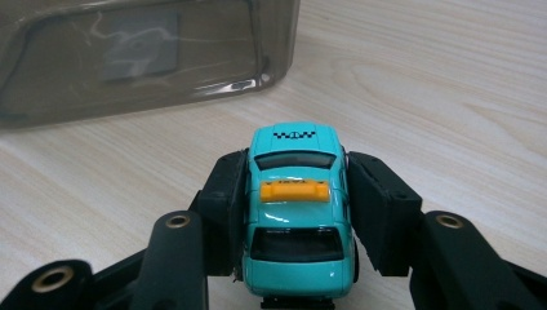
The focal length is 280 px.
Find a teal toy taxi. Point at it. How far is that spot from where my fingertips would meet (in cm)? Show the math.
Where the fingertips would meet: pixel (295, 171), depth: about 11.2 cm
Teal toy taxi: pixel (301, 261), depth: about 7.7 cm
Forward = object depth - fingertip depth = 7.7 - 11.2 = -3.5 cm
Right of the fingertips: about -0.1 cm
Down from the fingertips: about 2.3 cm
Straight-line distance = sqrt(forward^2 + right^2 + down^2) = sqrt((-3.5)^2 + (-0.1)^2 + 2.3^2) = 4.2 cm
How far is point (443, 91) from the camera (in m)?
0.169
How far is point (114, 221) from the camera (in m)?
0.132
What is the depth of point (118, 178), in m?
0.144
